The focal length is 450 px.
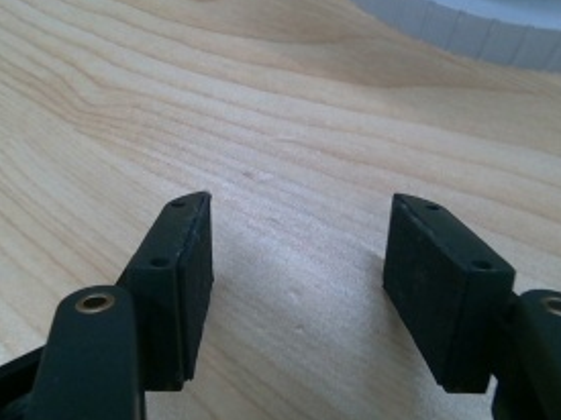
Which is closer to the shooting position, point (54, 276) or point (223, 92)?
point (54, 276)

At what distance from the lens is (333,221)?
0.119 metres

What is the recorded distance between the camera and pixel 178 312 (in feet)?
0.229

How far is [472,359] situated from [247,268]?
0.057 metres

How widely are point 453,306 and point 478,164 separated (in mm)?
69

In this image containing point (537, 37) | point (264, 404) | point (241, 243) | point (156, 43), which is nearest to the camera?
point (264, 404)

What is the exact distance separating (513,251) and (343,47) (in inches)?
3.39

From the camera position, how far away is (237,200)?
0.123 m

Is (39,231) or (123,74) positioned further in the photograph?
(123,74)

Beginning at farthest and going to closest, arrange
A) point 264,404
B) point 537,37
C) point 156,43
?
1. point 156,43
2. point 537,37
3. point 264,404

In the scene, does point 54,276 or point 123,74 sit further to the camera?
point 123,74

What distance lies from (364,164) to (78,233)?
82mm

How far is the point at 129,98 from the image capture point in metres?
0.144

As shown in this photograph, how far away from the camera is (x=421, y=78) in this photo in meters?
0.145

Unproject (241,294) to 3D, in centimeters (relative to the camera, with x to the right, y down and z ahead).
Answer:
(-1.0, 2.1, 10.9)

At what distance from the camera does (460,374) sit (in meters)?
0.075

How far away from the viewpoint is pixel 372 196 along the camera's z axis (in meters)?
0.123

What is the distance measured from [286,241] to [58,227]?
0.208ft

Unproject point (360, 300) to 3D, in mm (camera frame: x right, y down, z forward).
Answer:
(19, 22, 108)

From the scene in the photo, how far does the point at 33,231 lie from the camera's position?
12.0 cm

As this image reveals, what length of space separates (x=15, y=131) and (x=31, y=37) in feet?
0.153

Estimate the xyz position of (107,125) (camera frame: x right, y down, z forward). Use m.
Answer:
(-0.055, -0.027, 0.139)

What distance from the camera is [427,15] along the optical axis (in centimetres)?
14.7
